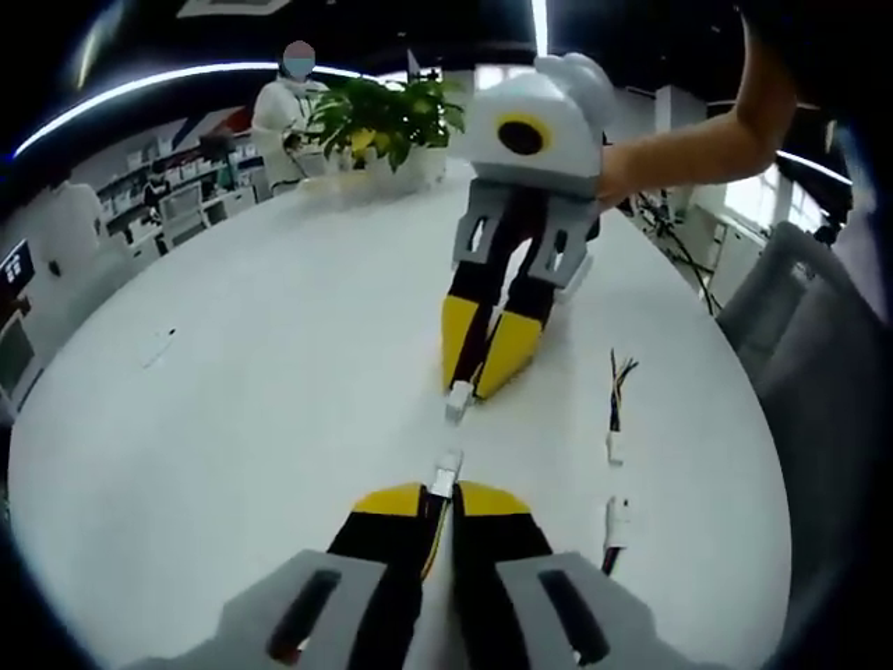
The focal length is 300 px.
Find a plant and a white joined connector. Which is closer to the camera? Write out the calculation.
Plant: pixel (364, 115), depth ≈ 44.5 cm
White joined connector: pixel (461, 397), depth ≈ 15.1 cm
Depths: 15.1 < 44.5
Closer to the camera: white joined connector
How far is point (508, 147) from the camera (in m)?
0.126
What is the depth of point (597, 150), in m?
0.112
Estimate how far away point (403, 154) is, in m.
0.512
